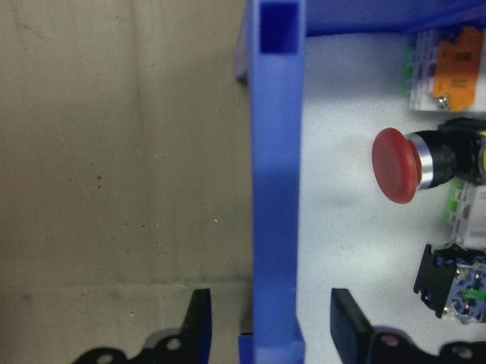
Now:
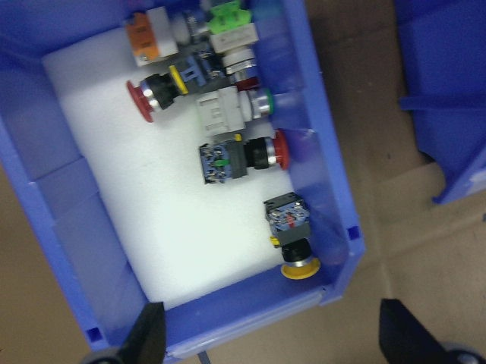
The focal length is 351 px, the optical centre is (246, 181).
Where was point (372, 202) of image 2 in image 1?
out of view
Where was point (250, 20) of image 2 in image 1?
out of view
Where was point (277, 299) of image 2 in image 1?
out of view
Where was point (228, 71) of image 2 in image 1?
out of view
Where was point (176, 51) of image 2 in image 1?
out of view
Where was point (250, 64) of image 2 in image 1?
out of view
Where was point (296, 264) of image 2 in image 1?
out of view
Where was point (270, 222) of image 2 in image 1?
out of view
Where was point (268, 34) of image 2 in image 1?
out of view
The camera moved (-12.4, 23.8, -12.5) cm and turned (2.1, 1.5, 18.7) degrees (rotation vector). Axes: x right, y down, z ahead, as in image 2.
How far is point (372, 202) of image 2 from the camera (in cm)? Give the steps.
Match in image 1: out of view, so can't triangulate
Estimated depth ≈ 40.0 cm
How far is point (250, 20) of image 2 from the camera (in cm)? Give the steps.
Match in image 1: out of view, so can't triangulate
Estimated depth ≈ 27.9 cm
